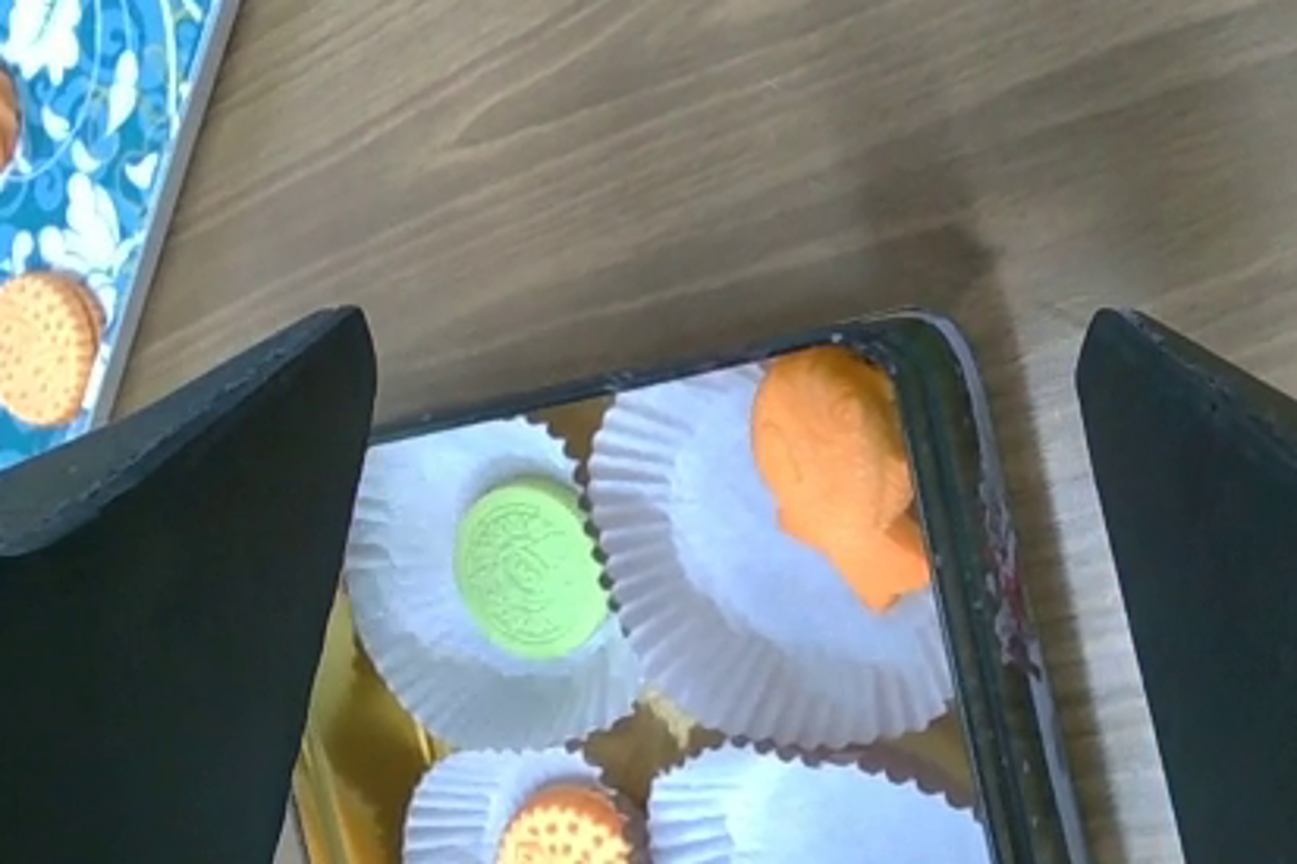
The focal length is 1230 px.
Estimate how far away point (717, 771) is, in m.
0.27
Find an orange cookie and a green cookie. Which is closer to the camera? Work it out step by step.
Orange cookie: pixel (45, 315), depth ≈ 36.0 cm
Green cookie: pixel (532, 589), depth ≈ 29.2 cm
Comparison: 29.2 < 36.0
Closer to the camera: green cookie
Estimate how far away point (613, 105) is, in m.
0.29
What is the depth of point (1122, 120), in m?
0.24
